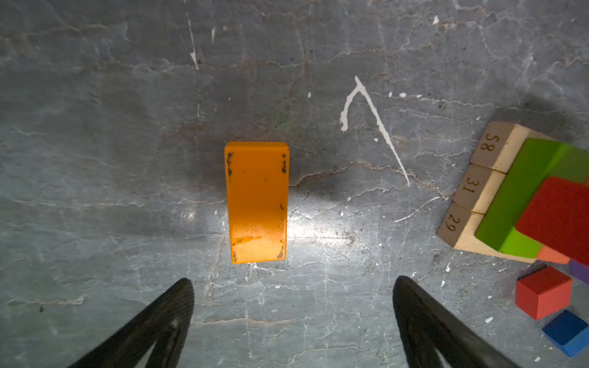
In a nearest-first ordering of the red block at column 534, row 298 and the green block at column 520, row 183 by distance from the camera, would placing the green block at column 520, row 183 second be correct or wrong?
Wrong.
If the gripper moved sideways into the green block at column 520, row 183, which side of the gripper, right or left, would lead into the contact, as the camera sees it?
Right.
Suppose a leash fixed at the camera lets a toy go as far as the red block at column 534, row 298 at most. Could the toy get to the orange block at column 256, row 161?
Yes.
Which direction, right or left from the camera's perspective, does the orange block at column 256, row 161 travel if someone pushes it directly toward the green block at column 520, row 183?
Right.
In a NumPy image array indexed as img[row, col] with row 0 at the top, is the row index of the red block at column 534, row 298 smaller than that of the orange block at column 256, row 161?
No.
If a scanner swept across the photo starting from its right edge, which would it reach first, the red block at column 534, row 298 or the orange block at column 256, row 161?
The red block.
